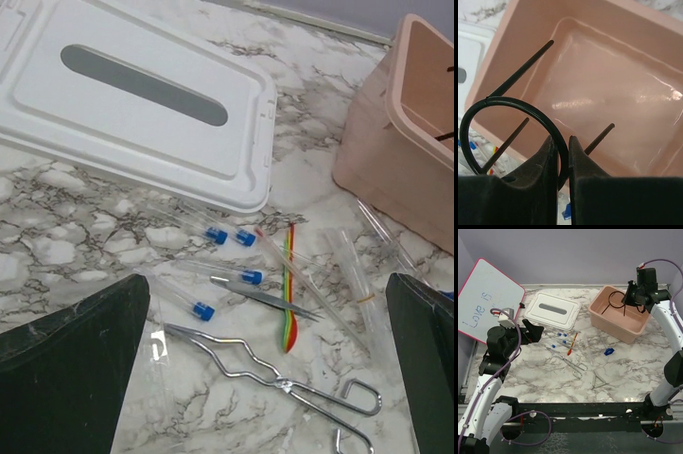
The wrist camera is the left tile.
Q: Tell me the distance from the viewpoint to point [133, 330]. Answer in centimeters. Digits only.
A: 13.9
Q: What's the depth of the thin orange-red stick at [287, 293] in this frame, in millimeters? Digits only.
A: 415
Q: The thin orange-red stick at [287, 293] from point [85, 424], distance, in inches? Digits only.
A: 12.8
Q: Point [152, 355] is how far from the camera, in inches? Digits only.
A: 13.8
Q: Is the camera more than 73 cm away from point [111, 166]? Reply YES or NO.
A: NO
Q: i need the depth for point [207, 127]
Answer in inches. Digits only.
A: 17.7
